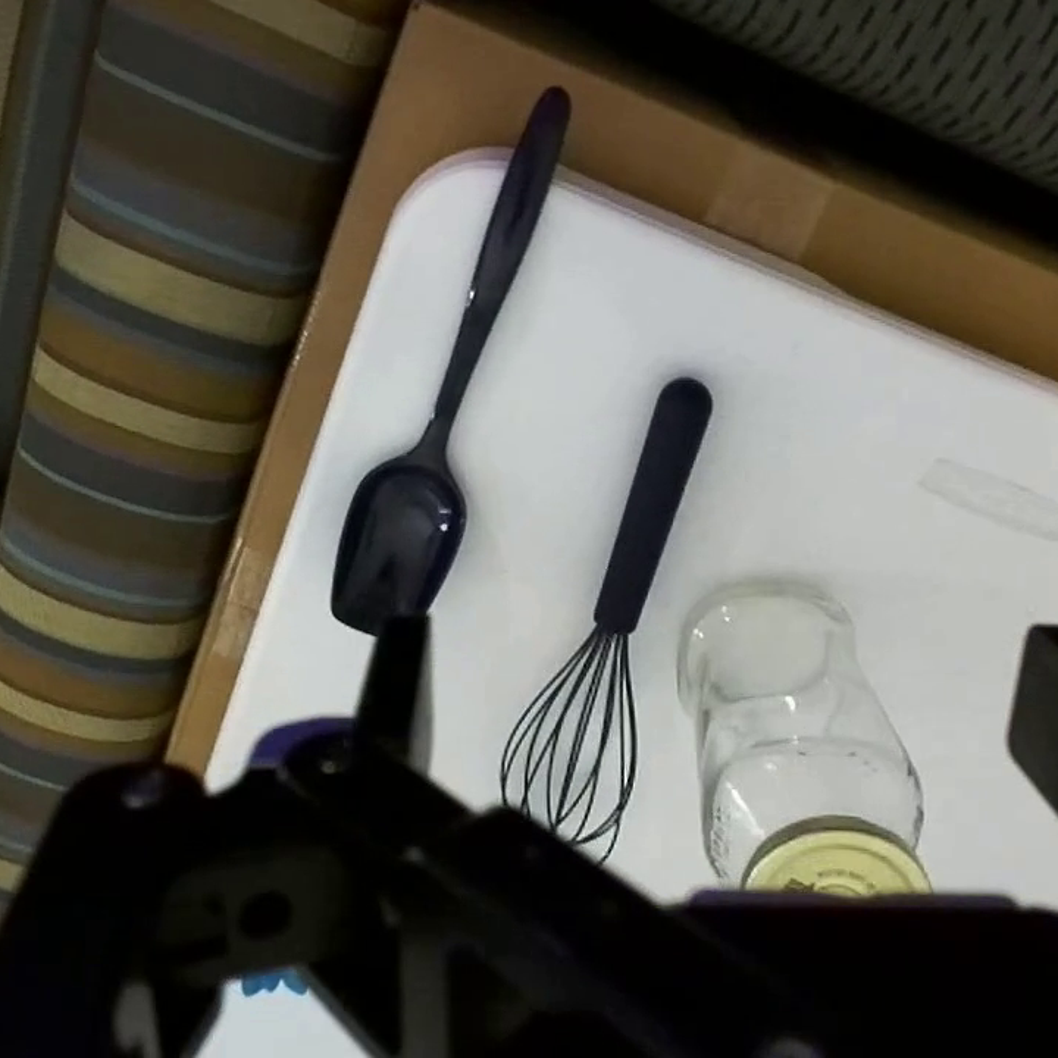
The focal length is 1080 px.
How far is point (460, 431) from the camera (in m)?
0.500
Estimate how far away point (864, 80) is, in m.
0.495
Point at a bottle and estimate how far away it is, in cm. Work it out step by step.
Location: (804, 735)
Opposite edges: (697, 756), (893, 728)
Size in pixels = sqrt((893 - 697)^2 + (756 - 728)^2) = 198 px
True size ≈ 8.4 cm
Distance = focal length * true size / size in pixels = 1080 * 8.4 / 198 = 45.8 cm
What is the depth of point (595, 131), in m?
0.485
